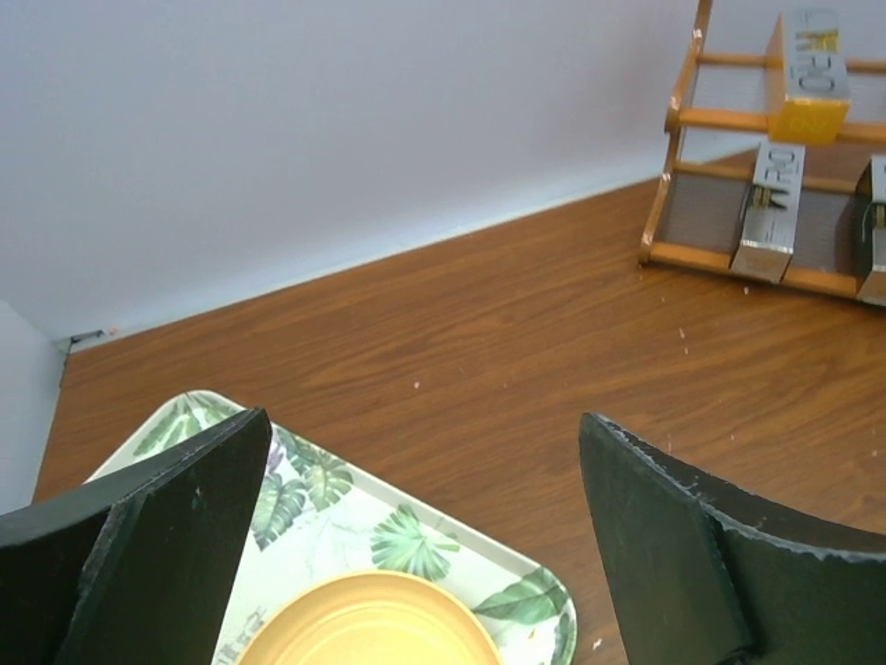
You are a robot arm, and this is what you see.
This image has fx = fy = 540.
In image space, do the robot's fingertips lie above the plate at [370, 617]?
Yes.
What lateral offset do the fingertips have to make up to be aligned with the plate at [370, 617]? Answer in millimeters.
51 millimeters left.
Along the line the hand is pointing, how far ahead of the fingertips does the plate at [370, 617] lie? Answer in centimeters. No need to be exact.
3 centimeters.
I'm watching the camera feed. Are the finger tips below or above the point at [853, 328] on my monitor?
Below.
